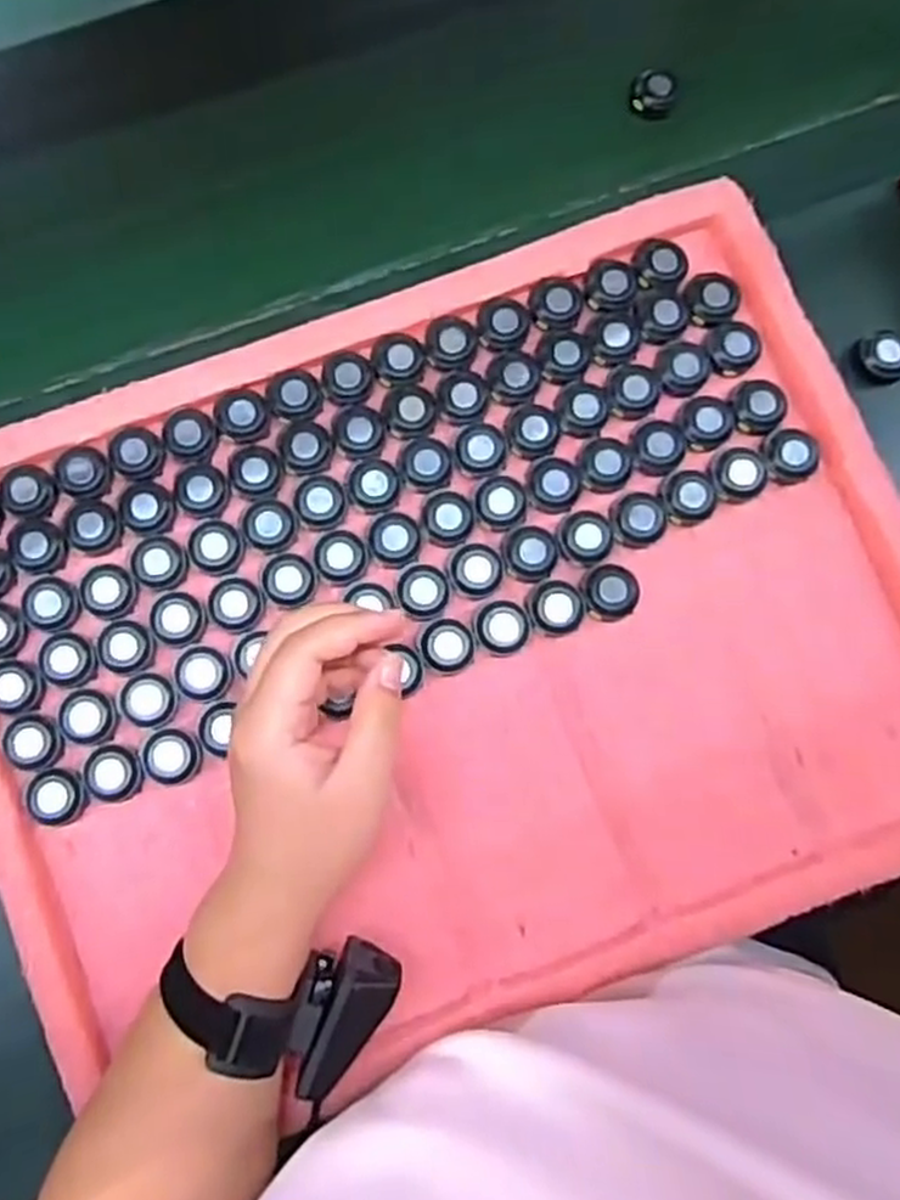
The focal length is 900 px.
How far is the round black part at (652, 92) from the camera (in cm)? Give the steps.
Edges: (652, 69), (652, 121)
True size ≈ 3.2 cm
Size in the image = 121 − 69 = 52 px
Distance from the camera = focal length × true size / size in the image = 900 × 3.2 / 52 = 55.4 cm
